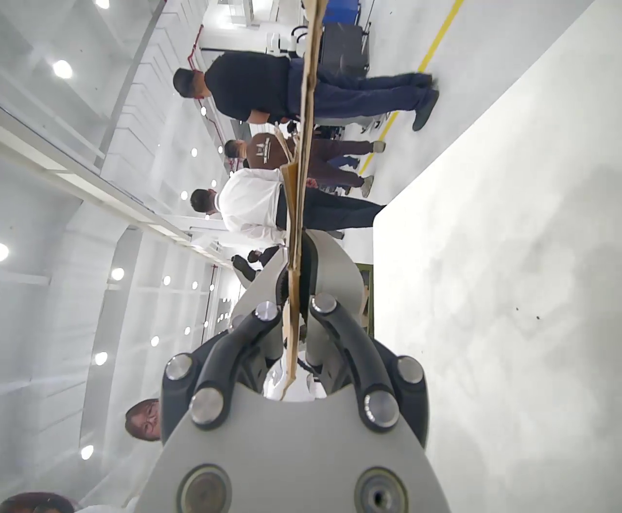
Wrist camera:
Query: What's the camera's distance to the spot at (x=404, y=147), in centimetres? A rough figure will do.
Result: 191 centimetres
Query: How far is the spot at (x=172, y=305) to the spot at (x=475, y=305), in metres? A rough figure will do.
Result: 6.36 metres
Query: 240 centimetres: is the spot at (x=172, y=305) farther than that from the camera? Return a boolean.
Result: True
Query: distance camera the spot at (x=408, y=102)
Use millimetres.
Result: 1505 millimetres
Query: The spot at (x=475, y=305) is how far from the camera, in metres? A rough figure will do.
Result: 0.31 metres
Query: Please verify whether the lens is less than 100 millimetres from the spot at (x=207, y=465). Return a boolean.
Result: True
